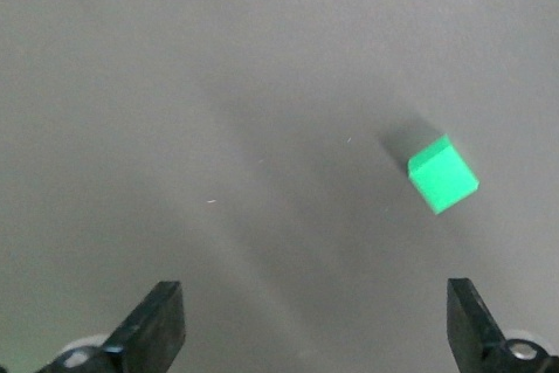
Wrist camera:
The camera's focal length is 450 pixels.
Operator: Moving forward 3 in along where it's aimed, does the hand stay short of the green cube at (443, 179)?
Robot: Yes
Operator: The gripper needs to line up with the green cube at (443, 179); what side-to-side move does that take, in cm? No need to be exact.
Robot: 8 cm to the right
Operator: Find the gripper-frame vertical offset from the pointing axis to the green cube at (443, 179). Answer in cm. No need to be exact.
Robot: 2 cm up
